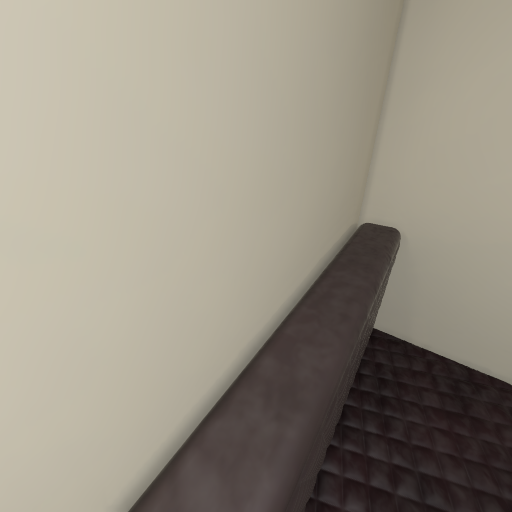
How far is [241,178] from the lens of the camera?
1.047 feet

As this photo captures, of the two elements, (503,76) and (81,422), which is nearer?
(81,422)

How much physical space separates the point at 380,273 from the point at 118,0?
0.73 m

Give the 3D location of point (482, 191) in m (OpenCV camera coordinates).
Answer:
(0.745, -0.212, 0.762)

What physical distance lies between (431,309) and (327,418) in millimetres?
899

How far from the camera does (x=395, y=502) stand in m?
0.67

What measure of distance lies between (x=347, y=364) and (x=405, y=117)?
834mm

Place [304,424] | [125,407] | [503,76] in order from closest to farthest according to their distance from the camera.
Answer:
[125,407]
[304,424]
[503,76]

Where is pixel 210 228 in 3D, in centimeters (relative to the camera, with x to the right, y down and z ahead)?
(-5.8, -3.5, 29.8)

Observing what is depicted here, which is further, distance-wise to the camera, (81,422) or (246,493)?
(246,493)

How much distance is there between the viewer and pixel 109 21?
161 millimetres

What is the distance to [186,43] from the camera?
8.18 inches

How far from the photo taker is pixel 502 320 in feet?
2.90

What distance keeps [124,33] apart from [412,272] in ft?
3.81

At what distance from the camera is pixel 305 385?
397 millimetres

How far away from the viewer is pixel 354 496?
67.4cm

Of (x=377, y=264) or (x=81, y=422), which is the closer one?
(x=81, y=422)

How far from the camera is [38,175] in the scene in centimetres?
15.4

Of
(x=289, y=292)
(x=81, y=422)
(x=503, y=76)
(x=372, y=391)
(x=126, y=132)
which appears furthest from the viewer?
(x=372, y=391)

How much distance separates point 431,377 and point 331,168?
3.253ft

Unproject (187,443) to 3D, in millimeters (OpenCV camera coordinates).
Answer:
(-100, 274, 339)

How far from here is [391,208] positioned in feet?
3.09

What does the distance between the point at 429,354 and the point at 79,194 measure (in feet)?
4.50
